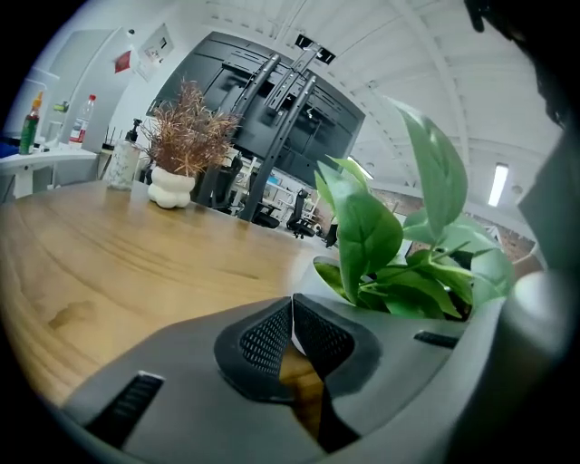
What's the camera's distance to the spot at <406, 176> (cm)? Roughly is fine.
approx. 292 centimetres
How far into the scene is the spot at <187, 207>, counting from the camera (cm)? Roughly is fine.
approx. 32 centimetres
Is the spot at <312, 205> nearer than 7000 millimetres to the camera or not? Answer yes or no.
yes
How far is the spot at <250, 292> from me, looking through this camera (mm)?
approx. 164 millimetres
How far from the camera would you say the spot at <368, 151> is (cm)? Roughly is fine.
approx. 279 centimetres
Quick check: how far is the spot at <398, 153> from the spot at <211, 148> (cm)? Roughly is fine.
approx. 373 centimetres
